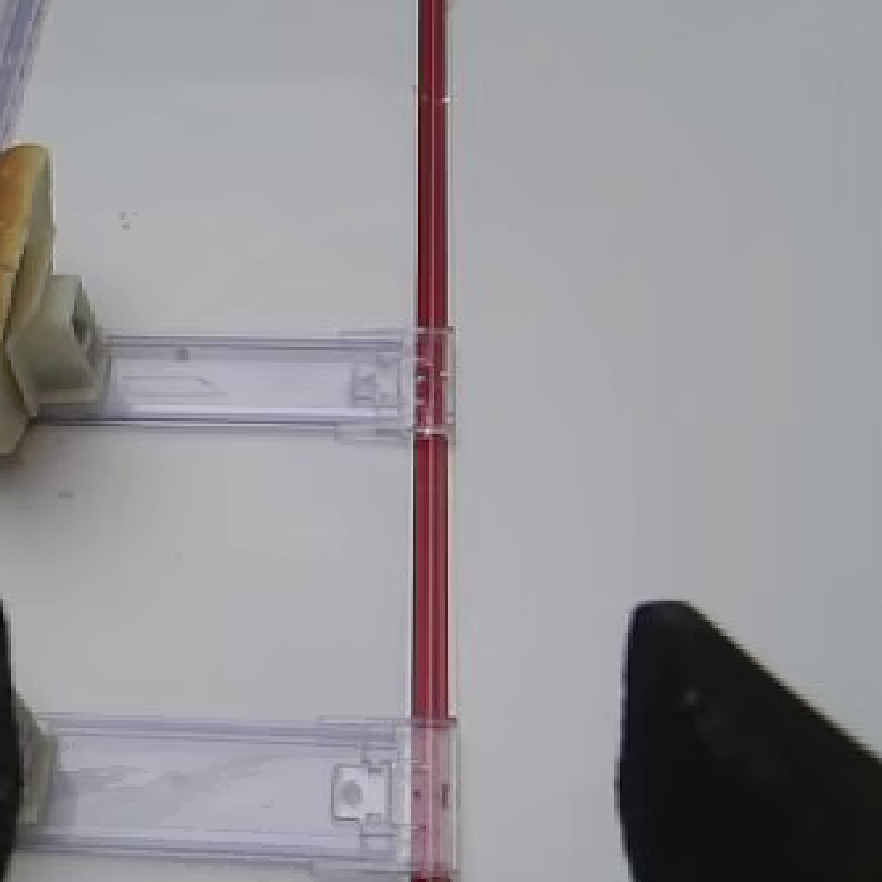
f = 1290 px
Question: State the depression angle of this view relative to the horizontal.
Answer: ~58 deg

